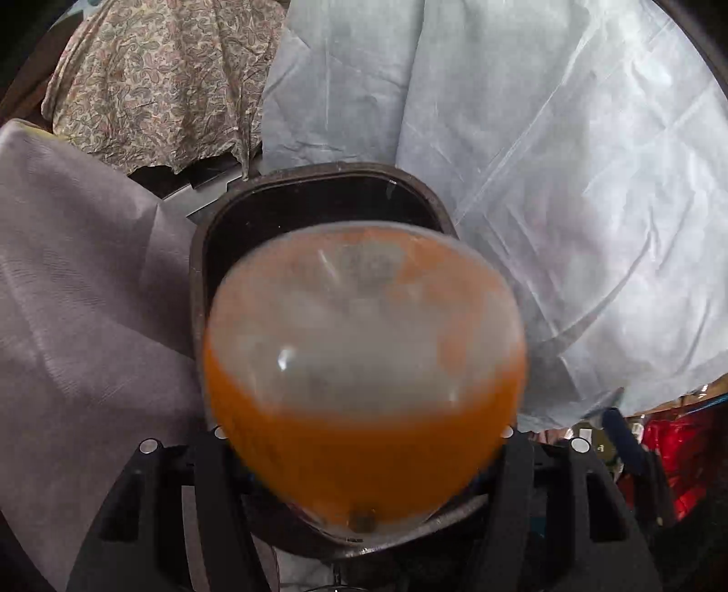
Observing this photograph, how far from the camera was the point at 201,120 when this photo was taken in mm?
480

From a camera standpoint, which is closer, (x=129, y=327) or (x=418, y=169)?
(x=129, y=327)

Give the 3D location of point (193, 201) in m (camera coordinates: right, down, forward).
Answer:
(-0.552, -0.333, 0.728)

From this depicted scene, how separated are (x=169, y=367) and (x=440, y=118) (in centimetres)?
30.7

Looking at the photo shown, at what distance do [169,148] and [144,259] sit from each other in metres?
0.46

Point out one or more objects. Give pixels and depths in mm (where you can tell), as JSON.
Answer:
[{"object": "purple-grey tablecloth", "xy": [82, 296]}, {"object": "paisley cloth", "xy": [159, 77]}, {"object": "orange-labelled plastic bottle", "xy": [364, 378]}, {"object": "dark brown trash bin", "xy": [318, 181], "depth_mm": 231}]

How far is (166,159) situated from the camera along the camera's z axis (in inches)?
18.88

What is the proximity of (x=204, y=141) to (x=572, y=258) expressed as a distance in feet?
2.60

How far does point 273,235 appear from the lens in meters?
0.27

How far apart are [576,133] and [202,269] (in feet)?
0.94

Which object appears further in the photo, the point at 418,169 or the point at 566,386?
the point at 418,169

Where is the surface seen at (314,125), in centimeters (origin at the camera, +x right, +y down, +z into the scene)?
(-8.6, -30.6, 40.0)

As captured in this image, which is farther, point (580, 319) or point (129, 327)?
point (580, 319)

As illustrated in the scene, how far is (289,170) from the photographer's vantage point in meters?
0.23

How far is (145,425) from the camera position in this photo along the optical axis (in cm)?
10.9

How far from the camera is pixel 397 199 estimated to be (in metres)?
0.25

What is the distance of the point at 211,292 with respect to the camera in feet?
0.61

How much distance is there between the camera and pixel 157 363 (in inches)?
5.54
